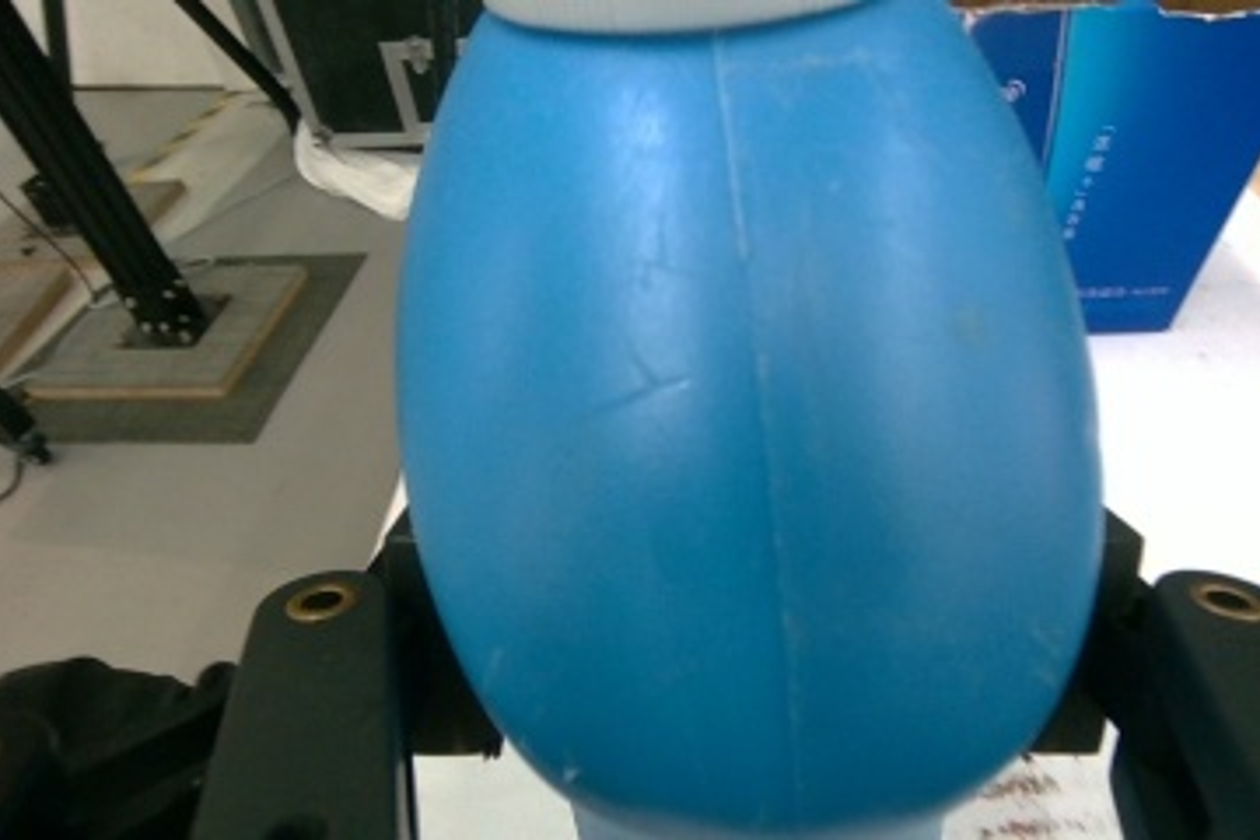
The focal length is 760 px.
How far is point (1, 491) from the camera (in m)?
1.29
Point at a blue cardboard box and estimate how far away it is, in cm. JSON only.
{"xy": [1153, 85], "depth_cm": 30.3}
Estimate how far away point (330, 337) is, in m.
1.54
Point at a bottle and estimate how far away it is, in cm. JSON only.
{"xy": [747, 393], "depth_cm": 5.4}
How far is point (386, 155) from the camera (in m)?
1.96
